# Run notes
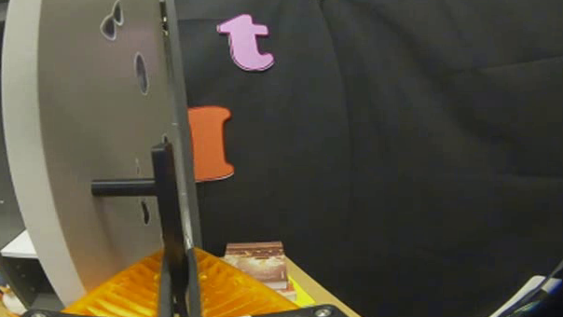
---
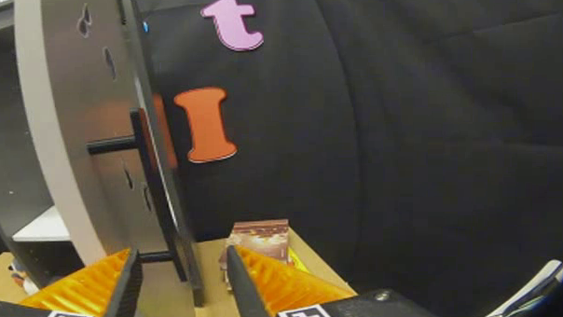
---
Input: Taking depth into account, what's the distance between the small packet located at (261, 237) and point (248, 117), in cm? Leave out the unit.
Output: 50.2
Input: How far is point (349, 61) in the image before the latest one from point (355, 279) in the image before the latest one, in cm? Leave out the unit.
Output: 112.1
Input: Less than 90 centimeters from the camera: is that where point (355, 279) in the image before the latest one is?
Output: no
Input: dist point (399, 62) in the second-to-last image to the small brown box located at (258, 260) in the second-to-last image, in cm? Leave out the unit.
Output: 95.2
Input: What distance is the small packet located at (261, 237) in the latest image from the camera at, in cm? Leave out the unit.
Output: 88.5
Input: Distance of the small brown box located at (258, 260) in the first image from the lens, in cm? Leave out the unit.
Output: 84.9
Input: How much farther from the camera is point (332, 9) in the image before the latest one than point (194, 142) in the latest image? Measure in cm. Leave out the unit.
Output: 17.8
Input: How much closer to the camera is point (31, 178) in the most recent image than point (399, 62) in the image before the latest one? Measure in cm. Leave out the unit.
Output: 45.4
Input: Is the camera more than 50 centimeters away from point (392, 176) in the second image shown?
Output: yes
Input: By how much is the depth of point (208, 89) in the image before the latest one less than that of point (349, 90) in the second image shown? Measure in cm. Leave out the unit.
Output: 20.5
